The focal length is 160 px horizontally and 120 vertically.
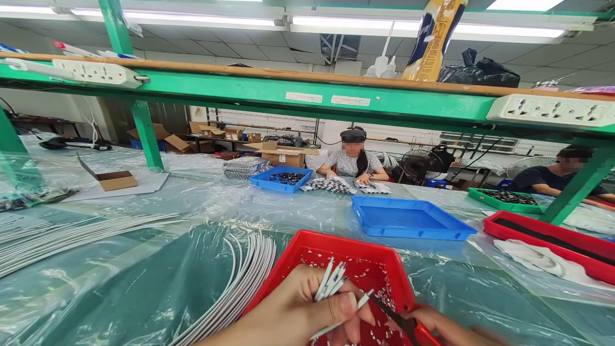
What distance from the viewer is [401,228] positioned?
0.465 m

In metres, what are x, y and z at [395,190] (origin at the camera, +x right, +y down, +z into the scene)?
(0.531, 0.141, 0.884)

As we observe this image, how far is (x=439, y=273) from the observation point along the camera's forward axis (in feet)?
1.133

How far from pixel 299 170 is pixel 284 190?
0.353 meters

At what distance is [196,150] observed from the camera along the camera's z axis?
130.33 inches

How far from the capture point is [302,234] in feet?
1.338

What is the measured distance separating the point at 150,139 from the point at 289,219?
86.6 centimetres

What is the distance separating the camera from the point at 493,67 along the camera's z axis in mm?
276

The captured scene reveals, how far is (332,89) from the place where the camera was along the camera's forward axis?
297 mm

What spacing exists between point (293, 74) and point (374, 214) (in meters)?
0.663

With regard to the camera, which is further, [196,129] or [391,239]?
[196,129]

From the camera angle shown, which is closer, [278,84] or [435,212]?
[278,84]

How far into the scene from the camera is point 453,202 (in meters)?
0.786

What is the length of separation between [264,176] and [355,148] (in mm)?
646

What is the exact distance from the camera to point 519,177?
3.982ft

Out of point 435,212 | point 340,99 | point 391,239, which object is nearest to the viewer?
point 340,99

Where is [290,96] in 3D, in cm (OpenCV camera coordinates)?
(-3.3, -20.8, 32.0)

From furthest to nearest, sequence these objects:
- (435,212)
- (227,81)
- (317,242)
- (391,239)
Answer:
(435,212) > (391,239) > (317,242) > (227,81)

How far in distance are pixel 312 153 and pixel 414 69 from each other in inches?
43.57

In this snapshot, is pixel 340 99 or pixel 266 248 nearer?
pixel 340 99

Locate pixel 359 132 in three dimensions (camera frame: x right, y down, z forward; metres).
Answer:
(0.332, -0.335, 0.939)

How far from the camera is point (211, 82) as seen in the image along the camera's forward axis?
0.347 metres

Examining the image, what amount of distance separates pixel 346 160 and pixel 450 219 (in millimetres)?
798
